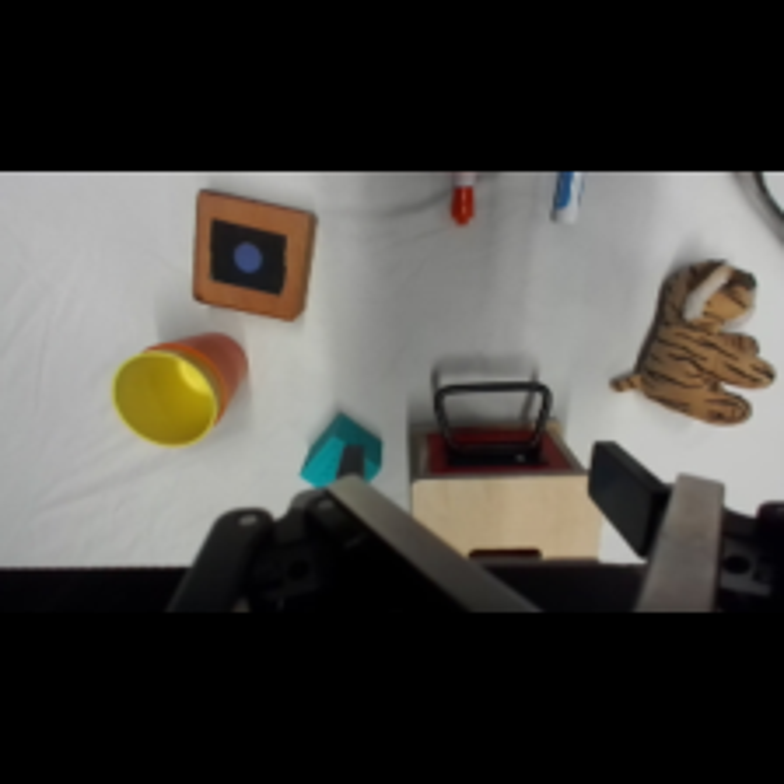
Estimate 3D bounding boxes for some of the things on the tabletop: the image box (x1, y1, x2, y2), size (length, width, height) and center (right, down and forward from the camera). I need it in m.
1. tiger plush toy: [612, 262, 774, 424]; [0.122, 0.091, 0.072]; [0.274, -0.043, 0.370] m

